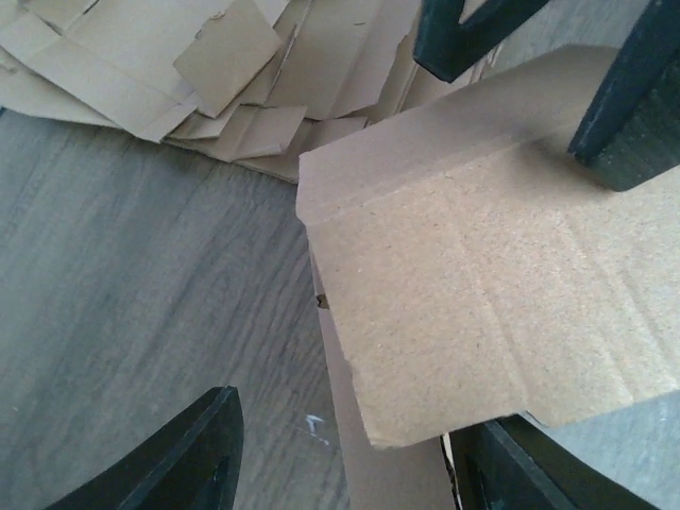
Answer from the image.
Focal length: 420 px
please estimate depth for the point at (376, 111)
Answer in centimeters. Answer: approx. 34.0 centimetres
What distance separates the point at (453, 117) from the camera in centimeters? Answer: approx. 10.5 centimetres
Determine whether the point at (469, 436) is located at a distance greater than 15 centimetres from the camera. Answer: no
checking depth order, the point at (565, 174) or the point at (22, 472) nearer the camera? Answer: the point at (565, 174)
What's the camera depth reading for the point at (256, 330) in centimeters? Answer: approx. 31.5 centimetres
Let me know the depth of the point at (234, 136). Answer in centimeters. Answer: approx. 35.1 centimetres
